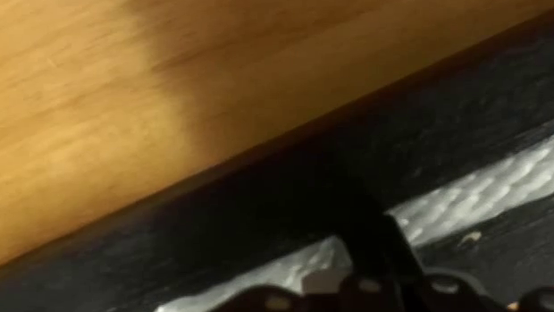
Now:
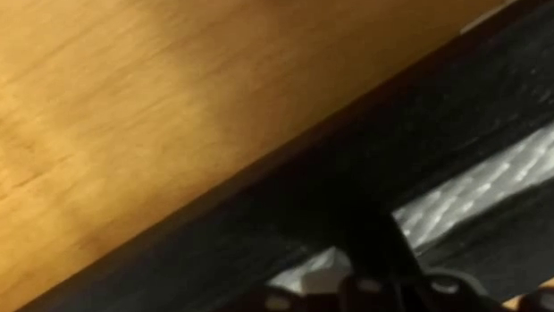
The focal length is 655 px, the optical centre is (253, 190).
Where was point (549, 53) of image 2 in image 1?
[136, 262]
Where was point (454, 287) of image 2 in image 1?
on the gripper
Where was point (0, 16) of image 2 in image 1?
out of view
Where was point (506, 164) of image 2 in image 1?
out of view
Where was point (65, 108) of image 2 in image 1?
out of view
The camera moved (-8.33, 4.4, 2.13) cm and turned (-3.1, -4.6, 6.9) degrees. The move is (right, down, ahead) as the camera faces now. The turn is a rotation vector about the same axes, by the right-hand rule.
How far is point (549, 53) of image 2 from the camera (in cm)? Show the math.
In image 1: (136, 262)
Lens distortion: small
With the camera's turn undone = (136, 262) rotated by (3.1, 4.6, -6.9) degrees = (197, 236)
Shift in x = 197 − 549 = -352 px
Pixels from centre = 197 − 253 = -56 px
Depth = (focal length × move right − pixels from centre × move ahead) / shift = (655 × (-8.33) − (-56) × 2.13) / (-352) = (-5456.15 − (-119.28)) / (-352) = -5336.87 / (-352) = 15.2 cm
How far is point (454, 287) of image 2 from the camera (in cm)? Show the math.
In image 1: it moves with the camera, so can't triangulate
Estimated depth ≈ 12.7 cm
